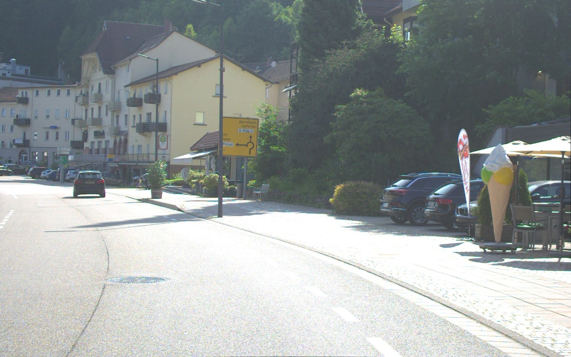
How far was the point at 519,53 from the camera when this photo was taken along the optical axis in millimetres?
39234

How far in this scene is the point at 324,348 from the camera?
8.41 meters

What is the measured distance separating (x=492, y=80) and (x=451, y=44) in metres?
2.26

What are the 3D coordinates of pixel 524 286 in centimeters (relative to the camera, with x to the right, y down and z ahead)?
(321, 147, 1358)

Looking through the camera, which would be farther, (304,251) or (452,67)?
(452,67)

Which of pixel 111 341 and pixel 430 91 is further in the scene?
pixel 430 91

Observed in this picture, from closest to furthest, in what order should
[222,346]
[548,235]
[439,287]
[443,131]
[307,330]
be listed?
[222,346] < [307,330] < [439,287] < [548,235] < [443,131]

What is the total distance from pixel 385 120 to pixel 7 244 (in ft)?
71.4

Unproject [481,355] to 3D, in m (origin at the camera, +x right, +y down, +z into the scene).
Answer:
(1.61, 1.46, 8.30)

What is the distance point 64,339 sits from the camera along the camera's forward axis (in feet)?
29.6

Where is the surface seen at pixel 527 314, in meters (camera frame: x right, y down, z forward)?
(2.57, 1.47, 10.77)

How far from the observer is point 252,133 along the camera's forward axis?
170 feet

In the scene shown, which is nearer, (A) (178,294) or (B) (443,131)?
(A) (178,294)

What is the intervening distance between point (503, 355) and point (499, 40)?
32.4 metres

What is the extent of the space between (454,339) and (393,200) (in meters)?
21.3

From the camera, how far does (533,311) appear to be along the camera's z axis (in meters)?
11.1

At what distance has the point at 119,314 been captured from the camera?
34.6 feet

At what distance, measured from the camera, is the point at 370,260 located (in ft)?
56.6

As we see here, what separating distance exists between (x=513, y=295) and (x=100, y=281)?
5.42 m

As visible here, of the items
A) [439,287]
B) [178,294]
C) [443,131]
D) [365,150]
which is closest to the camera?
[178,294]

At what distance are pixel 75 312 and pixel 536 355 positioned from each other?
490 cm

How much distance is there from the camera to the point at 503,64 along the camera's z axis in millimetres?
42203

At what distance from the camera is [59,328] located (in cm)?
962
